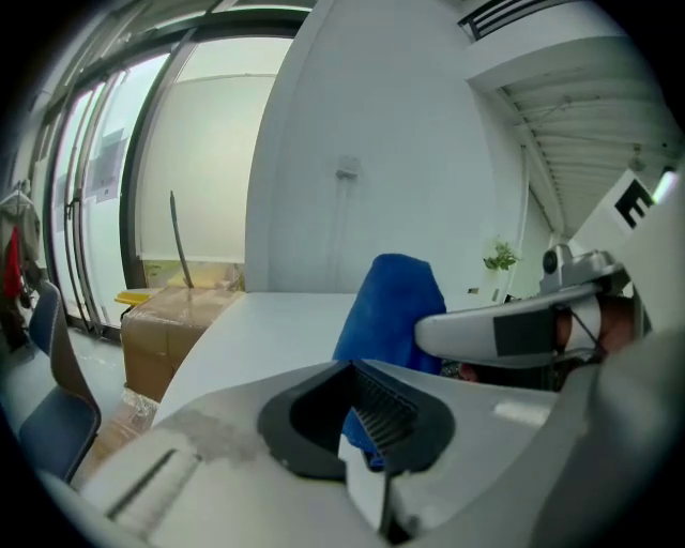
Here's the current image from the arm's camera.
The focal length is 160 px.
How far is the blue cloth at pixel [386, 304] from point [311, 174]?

0.634 meters.

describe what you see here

a fisheye view from a gripper over a white table, with some blue fabric, another gripper on the right, and a bright room with glass doors behind.

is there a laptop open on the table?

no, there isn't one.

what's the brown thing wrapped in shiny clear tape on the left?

it's a cardboard box.

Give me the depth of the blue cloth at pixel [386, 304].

0.102 meters.

